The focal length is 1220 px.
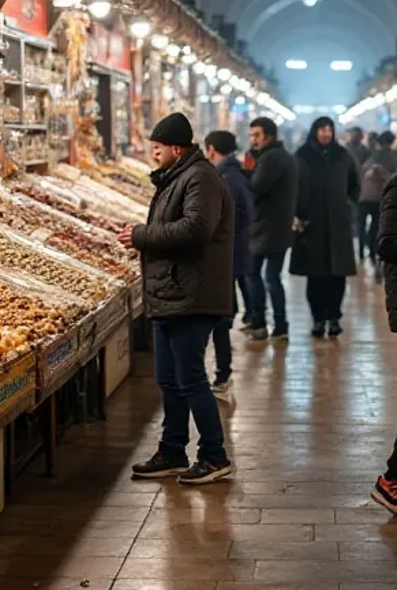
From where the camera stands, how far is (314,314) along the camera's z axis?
10.4 meters

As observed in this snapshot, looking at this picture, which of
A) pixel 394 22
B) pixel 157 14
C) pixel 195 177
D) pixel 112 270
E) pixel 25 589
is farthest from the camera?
pixel 394 22

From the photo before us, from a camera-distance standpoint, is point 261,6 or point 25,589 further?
point 261,6

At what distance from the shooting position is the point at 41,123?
11919mm

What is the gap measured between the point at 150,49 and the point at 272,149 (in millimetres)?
9304

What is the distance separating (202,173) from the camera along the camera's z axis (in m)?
5.92

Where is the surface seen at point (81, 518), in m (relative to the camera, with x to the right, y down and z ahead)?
(-0.52, 0.99, 5.67)

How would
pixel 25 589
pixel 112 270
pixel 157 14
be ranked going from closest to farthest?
1. pixel 25 589
2. pixel 112 270
3. pixel 157 14

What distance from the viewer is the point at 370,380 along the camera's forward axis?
27.8 feet

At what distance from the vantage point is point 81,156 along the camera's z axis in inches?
526

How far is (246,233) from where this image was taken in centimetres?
887

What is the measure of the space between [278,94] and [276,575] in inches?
1748

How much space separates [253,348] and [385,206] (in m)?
4.48

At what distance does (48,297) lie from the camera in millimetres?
6981

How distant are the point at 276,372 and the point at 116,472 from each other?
2626mm

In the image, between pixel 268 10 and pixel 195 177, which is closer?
pixel 195 177

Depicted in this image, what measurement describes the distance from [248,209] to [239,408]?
177 cm

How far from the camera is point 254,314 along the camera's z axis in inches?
400

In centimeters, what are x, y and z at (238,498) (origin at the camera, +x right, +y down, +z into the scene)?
(19, 95, 591)

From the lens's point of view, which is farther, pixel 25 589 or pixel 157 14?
pixel 157 14

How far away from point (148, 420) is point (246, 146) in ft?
97.5

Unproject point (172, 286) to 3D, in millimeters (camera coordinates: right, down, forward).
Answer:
(-124, -43, 5958)

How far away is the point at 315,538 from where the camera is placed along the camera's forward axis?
17.4 feet
